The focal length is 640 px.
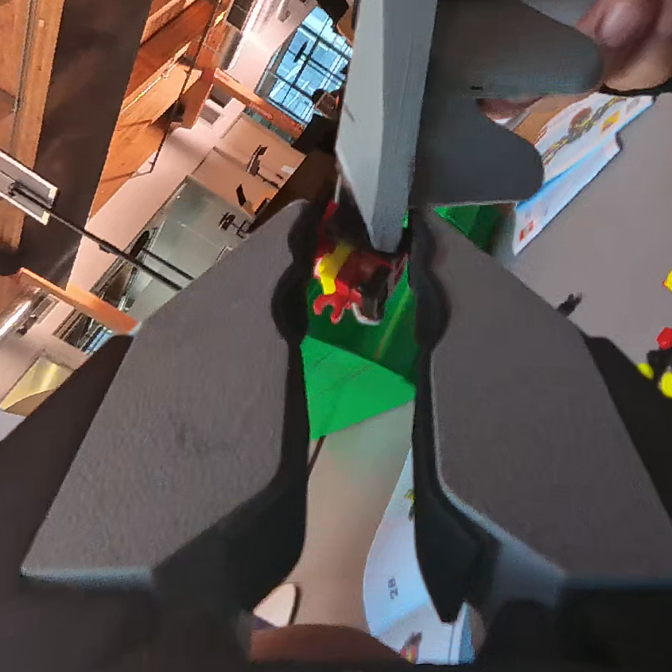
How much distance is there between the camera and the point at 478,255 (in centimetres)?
11.1

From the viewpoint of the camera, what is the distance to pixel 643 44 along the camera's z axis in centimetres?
17.2

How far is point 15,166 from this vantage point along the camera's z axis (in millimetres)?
2439

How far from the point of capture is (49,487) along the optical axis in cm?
7.6

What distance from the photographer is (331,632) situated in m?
0.271

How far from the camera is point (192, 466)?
0.255 ft

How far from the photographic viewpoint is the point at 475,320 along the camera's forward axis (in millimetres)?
97
